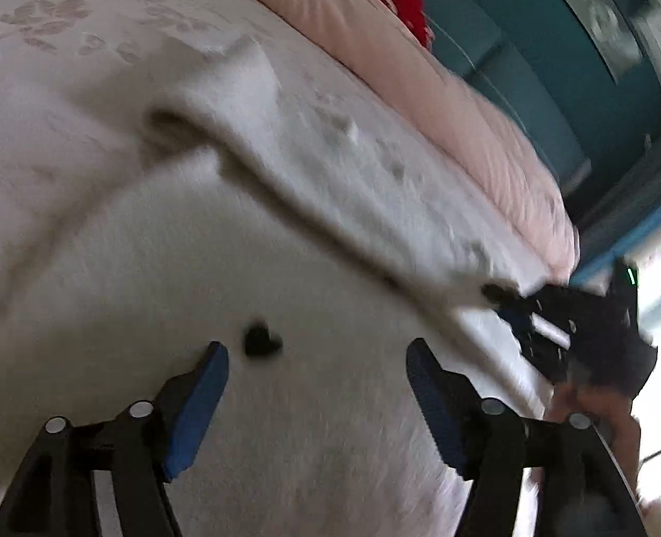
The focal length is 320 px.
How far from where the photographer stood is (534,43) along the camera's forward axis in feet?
3.903

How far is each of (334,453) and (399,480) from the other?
0.050m

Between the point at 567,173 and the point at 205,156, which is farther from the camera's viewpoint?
the point at 567,173

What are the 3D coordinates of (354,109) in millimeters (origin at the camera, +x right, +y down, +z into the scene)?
(42, -258, 482)

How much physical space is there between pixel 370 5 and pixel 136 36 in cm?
69.2

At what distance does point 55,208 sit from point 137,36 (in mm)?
224

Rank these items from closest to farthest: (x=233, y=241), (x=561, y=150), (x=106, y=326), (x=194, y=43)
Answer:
1. (x=106, y=326)
2. (x=233, y=241)
3. (x=194, y=43)
4. (x=561, y=150)

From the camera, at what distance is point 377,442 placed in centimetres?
16.2

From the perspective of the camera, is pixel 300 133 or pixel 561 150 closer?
pixel 300 133

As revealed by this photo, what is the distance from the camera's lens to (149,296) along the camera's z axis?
0.118 metres

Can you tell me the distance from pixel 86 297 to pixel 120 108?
0.456 ft

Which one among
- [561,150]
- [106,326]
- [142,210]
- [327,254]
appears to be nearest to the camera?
[106,326]

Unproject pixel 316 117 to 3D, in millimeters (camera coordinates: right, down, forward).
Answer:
(-15, -176, 349)

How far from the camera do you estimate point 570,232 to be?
1298 mm

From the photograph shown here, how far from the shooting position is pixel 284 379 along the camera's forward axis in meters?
0.148

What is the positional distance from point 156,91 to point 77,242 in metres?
0.149

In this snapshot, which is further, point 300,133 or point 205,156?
point 300,133

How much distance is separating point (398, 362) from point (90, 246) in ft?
0.643

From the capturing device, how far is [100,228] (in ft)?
0.380

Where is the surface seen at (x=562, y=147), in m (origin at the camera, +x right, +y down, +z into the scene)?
(1.439, -0.726, 1.503)

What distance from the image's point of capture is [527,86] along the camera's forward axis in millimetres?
1335

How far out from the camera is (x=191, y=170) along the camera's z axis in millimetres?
161

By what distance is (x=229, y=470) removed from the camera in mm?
106
